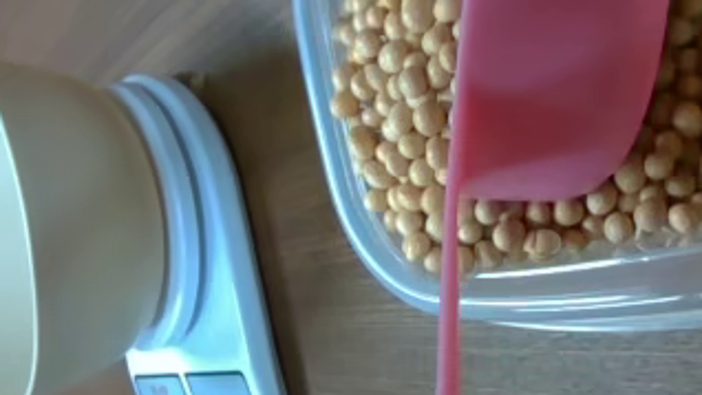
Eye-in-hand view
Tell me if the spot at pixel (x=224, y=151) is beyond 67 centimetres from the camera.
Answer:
no
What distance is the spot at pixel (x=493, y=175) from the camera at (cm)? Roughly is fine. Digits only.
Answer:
12
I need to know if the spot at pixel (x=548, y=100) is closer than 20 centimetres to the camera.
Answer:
yes
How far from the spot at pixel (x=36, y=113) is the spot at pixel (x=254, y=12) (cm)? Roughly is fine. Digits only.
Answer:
10
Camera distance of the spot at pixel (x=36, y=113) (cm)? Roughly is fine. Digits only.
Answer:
31
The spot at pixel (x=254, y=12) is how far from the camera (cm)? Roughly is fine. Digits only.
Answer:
34
